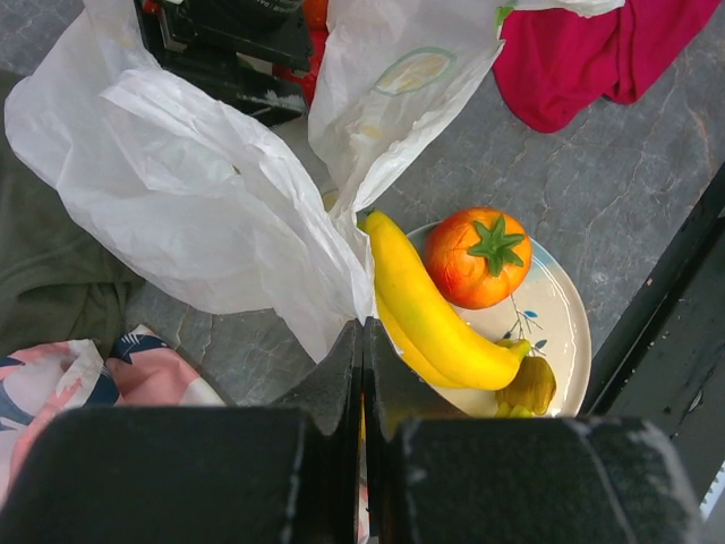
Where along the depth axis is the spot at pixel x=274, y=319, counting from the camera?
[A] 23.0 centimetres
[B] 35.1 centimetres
B
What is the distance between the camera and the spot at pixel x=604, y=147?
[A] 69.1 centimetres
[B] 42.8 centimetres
B
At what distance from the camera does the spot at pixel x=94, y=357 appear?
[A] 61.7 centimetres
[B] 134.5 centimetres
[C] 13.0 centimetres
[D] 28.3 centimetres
D
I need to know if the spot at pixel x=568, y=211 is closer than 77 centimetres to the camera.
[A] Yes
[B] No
A
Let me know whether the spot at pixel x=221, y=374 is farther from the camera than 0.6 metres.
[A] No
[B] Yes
A
